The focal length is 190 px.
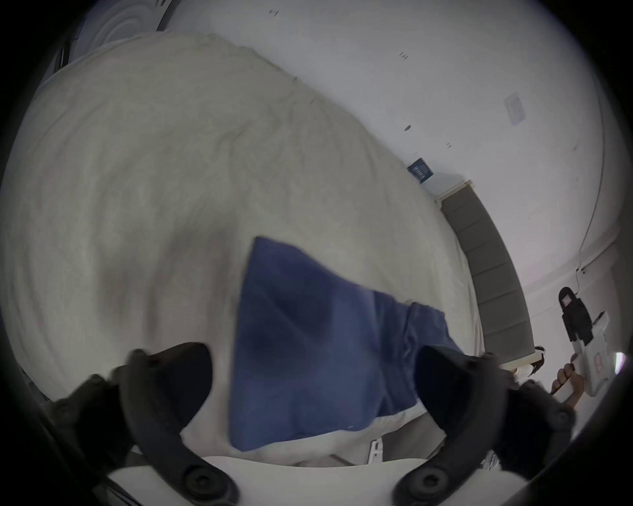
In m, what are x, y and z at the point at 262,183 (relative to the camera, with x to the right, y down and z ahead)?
(-0.062, -0.080, 0.198)

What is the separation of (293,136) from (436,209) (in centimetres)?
103.8

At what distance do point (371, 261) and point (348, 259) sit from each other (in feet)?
0.178

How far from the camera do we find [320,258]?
0.209 meters

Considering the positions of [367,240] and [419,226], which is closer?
[367,240]

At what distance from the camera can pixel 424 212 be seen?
2.227ft

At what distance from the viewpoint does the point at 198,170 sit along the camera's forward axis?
0.152m

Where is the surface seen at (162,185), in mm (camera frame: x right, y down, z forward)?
(-138, -61, 123)

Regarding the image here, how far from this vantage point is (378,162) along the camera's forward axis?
21.64 inches

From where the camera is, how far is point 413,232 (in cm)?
46.3

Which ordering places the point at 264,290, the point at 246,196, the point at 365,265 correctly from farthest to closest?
the point at 365,265 > the point at 246,196 > the point at 264,290

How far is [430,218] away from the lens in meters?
0.695

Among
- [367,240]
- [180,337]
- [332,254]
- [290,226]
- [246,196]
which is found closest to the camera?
[180,337]

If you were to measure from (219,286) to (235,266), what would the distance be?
0.022 m

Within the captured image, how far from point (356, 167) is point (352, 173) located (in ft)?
0.152

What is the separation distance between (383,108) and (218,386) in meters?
1.185

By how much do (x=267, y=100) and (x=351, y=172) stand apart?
0.778 feet

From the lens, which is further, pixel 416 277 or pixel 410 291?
pixel 416 277

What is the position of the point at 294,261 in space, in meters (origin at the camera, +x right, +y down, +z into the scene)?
(-0.021, 0.007, 0.179)

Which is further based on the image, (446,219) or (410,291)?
(446,219)

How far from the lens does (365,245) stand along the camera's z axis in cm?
28.0

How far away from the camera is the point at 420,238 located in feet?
1.584

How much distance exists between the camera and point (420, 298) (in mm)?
345
